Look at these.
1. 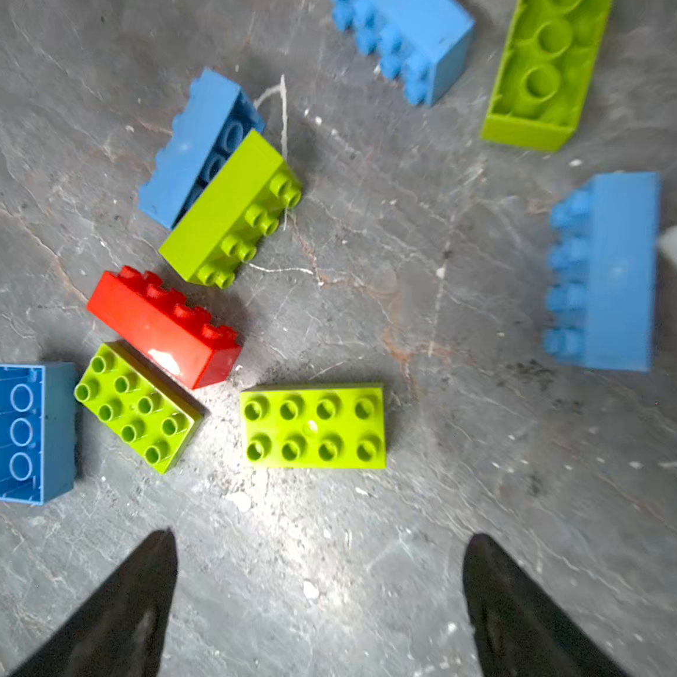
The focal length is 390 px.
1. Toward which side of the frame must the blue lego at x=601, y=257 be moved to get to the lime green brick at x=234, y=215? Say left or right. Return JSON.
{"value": "left"}
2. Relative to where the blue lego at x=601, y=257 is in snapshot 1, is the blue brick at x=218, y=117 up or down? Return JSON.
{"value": "up"}
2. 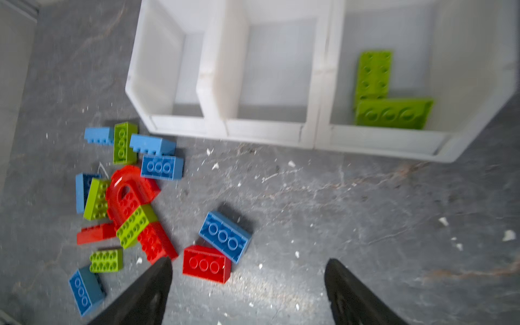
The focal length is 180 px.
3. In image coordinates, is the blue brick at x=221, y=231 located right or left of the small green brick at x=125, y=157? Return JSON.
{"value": "right"}
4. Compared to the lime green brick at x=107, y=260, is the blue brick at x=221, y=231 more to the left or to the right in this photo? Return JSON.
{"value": "right"}
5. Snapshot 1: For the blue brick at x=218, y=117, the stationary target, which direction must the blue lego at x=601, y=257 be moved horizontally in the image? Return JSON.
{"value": "left"}
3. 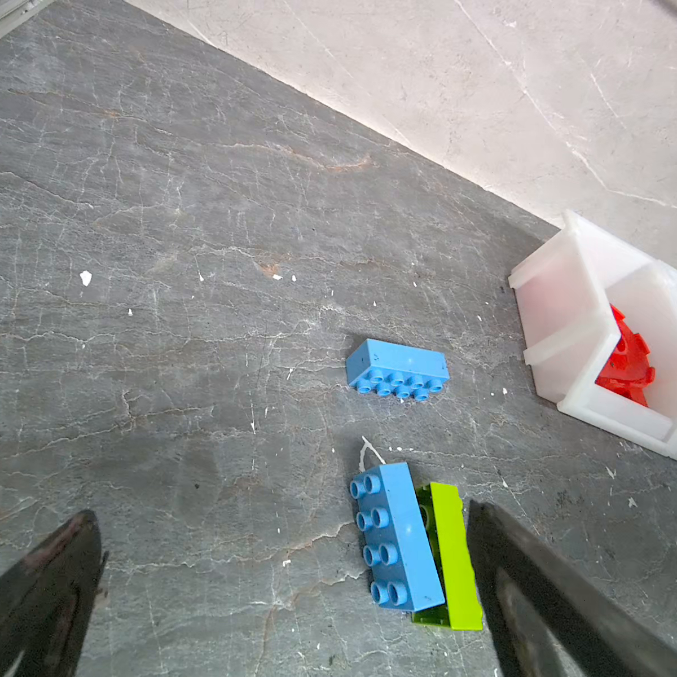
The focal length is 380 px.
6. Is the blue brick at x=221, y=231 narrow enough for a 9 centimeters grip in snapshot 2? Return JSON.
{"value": true}
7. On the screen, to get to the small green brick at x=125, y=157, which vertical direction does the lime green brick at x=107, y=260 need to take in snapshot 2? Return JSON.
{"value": "up"}
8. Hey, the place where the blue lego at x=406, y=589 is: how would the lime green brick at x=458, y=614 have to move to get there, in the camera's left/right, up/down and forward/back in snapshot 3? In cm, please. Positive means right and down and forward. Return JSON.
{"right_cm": -2.6, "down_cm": -1.2, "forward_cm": 0.0}
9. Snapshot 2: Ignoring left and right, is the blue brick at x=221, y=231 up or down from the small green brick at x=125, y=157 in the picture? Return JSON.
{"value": "down"}
